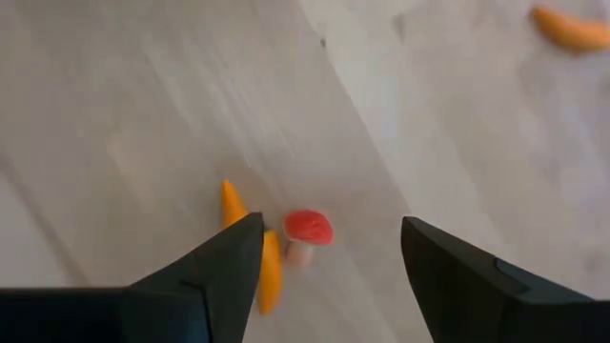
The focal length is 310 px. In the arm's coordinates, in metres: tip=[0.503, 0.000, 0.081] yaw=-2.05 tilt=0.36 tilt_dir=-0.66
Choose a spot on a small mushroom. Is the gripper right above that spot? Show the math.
Small mushroom: pixel (308, 229)
Going straight down, the gripper lands at: (315, 203)
Gap right in the image ≈ -0.006 m
Gap up in the image ≈ -0.012 m
Image right, in the arm's axes = (cos(yaw), sin(yaw)) = (cos(-2.05), sin(-2.05)) = (-0.461, -0.887)
Image up, in the arm's axes = (-sin(yaw), cos(yaw)) = (0.887, -0.461)
Move = gap right × image right + gap up × image up = -0.006 × (-0.461, -0.887) + (-0.012) × (0.887, -0.461) = (-0.008, 0.011) m
Target = tip + move = (0.503, 0.000) + (-0.008, 0.011) = (0.495, 0.011) m
Distance to move = √((-0.008)² + 0.011²) = 0.014 m
Lined up (within 0.02 m)? 0.014 < 0.02, so yes
